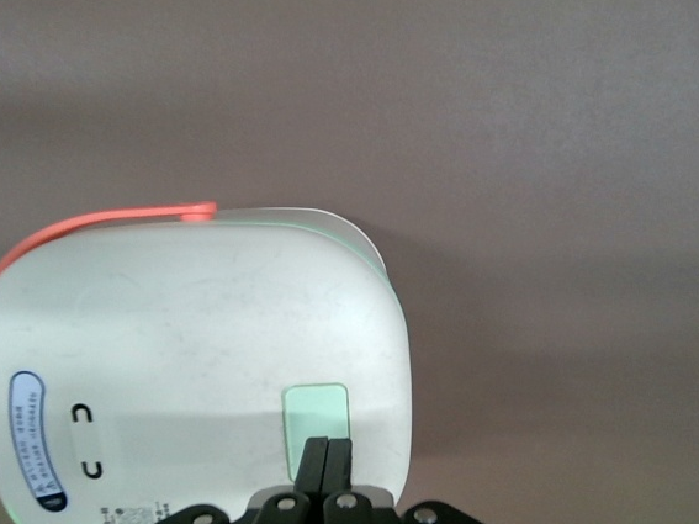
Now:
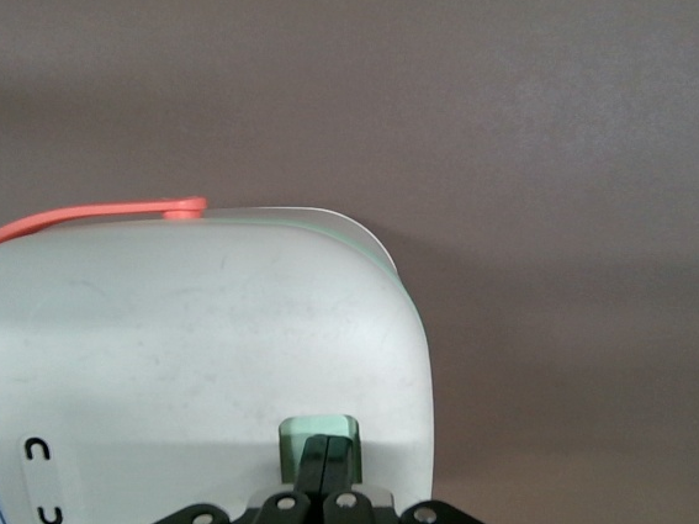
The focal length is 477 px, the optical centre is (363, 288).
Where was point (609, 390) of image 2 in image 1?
[579, 371]
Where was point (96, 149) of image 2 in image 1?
[110, 156]
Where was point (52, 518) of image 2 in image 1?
[93, 471]
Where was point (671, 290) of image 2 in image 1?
[633, 280]
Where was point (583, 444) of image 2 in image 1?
[556, 421]
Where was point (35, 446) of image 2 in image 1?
[79, 411]
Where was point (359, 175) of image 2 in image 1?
[349, 178]
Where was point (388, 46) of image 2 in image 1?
[375, 61]
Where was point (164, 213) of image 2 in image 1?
[181, 216]
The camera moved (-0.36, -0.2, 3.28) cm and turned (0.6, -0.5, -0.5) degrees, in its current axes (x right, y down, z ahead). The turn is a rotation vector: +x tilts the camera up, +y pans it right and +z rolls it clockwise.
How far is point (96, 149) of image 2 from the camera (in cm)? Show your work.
Same point in image 1: (110, 156)
Lens distortion: small
Without the rotation = (110, 156) rotated by (-0.6, 0.5, 0.5) degrees = (117, 160)
Disparity in x = 117 - 96 = 21 px
Pixels from centre = 117 - 363 = -246 px
Depth = (focal length * move right - pixels from centre * move ahead) / disparity = (477 * (-0.36) - (-246) * 3.28) / 21 = (-171.72 - (-806.88)) / 21 = 635.16 / 21 = 30.2 cm
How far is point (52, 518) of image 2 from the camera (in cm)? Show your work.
Same point in image 1: (93, 471)
Lens distortion: small
Without the rotation = (93, 471) rotated by (-0.6, 0.5, 0.5) degrees = (96, 473)
Disparity in y = 473 - 518 = -45 px
Pixels from centre = 473 - 288 = 185 px
Depth = (focal length * move down - pixels from centre * move ahead) / disparity = (477 * (-0.2) - 185 * 3.28) / (-45) = (-95.4 - 606.8) / (-45) = -702.2 / (-45) = 15.6 cm
